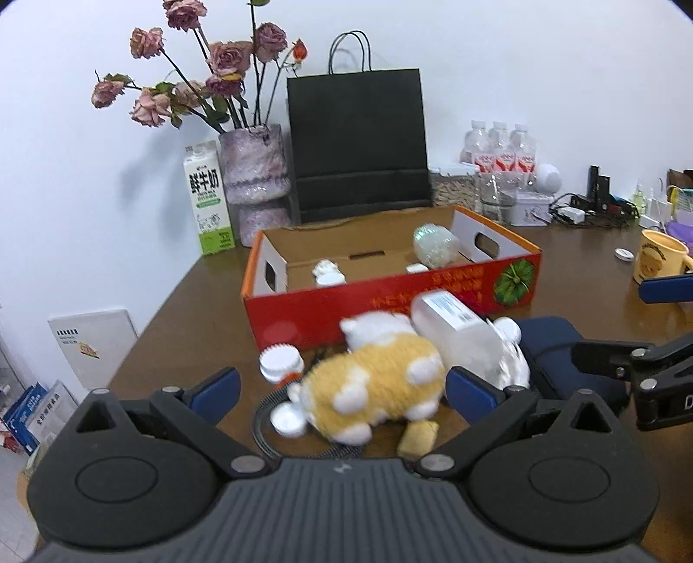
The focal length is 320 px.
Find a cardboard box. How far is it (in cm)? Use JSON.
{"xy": [497, 272], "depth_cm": 32.0}
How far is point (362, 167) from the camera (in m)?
0.582
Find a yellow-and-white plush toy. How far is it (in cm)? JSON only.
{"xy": [390, 376], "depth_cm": 20.7}
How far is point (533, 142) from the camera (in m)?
0.639
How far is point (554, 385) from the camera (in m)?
0.194
